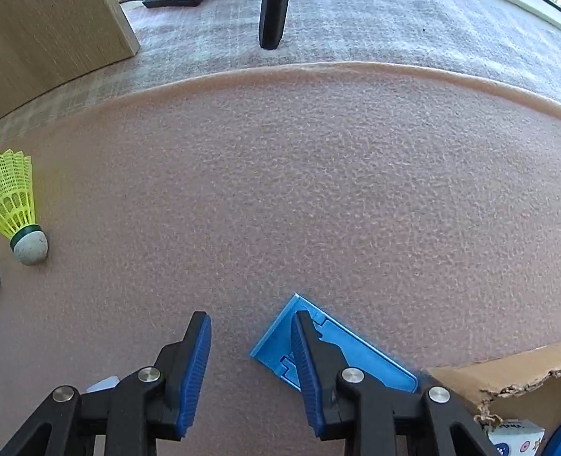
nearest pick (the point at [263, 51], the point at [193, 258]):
The point at [193, 258].
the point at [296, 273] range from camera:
135 millimetres.
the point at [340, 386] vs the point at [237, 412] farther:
The point at [237, 412].
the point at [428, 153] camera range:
144 millimetres.
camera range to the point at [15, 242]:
127 millimetres.
